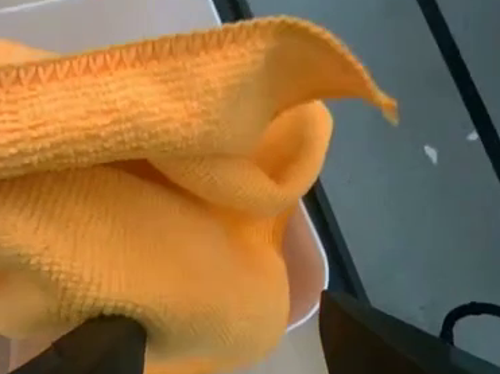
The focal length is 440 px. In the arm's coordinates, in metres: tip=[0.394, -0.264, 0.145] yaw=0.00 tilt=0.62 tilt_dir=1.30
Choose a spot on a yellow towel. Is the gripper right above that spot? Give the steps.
Yellow towel: pixel (38, 191)
Going straight down, the gripper lands at: (234, 309)
Error right in the image ≈ -0.046 m
Error up in the image ≈ 0.022 m
Image right, in the arm's axes = (cos(yaw), sin(yaw)) = (cos(0.00), sin(0.00)) = (1.000, 0.000)
Image up, in the arm's axes = (-sin(yaw), cos(yaw)) = (0.000, 1.000)
Move = error right * image right + error up * image up = -0.046 * (1.000, 0.000) + 0.022 * (0.000, 1.000) = (-0.046, 0.022) m
New position = tip + move = (0.394, -0.264) + (-0.046, 0.022) = (0.348, -0.242) m
Length of the move = sqrt((-0.046)^2 + 0.022^2) = 0.051 m
Lined up (within 0.02 m)? 0.051 >= 0.02, so no
